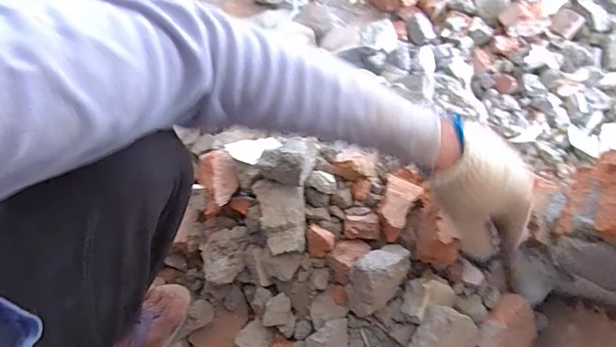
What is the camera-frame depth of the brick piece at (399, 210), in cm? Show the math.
Edge pixels: (411, 182), (386, 241)
Actual size parallel to the image plane ≈ 7.9 cm
Size in the image = sqrt((411 - 386)^2 + (241 - 182)^2) = 64 px
Focal length ≈ 390 px
Distance = focal length * actual size / size in the image = 390 * 7.9 / 64 = 48.1 cm
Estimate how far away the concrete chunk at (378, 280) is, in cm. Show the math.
Edge pixels: (408, 250), (349, 309)
Actual size parallel to the image plane ≈ 9.7 cm
Size in the image = sqrt((408 - 349)^2 + (309 - 250)^2) = 83 px
Distance = focal length * actual size / size in the image = 390 * 9.7 / 83 = 45.6 cm
